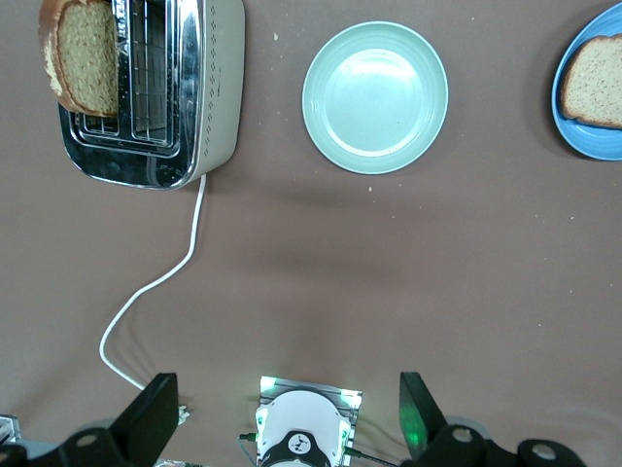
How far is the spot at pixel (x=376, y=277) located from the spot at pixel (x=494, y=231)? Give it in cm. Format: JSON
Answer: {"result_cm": 20}
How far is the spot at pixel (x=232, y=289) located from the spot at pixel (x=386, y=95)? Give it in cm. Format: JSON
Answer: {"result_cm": 40}
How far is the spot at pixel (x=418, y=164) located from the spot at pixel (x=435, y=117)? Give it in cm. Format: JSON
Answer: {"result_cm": 7}
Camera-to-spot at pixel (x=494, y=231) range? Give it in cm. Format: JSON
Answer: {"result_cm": 59}
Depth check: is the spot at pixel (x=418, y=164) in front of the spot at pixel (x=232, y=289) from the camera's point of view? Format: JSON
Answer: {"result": true}
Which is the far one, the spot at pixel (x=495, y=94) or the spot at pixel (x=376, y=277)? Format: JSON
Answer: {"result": "spot at pixel (x=376, y=277)"}
